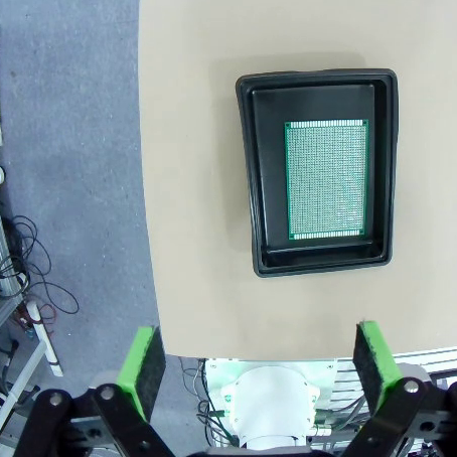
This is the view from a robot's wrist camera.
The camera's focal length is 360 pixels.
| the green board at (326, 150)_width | 8.0 cm. |
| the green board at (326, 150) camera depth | 33.8 cm. |
